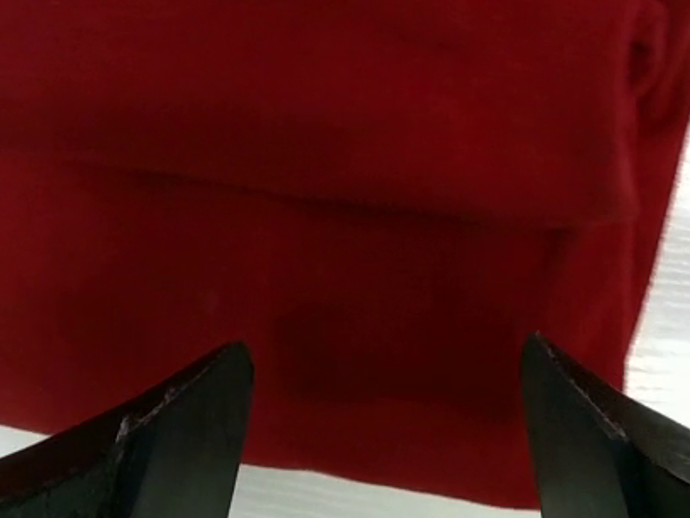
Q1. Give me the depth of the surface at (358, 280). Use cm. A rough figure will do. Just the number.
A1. 17

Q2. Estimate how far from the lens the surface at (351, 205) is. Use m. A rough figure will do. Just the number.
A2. 0.16

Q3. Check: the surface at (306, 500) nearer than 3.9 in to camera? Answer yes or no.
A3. No

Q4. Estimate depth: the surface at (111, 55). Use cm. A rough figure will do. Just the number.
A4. 14

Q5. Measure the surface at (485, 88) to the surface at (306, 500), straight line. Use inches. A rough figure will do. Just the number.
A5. 6

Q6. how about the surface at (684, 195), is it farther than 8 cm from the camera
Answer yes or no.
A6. Yes

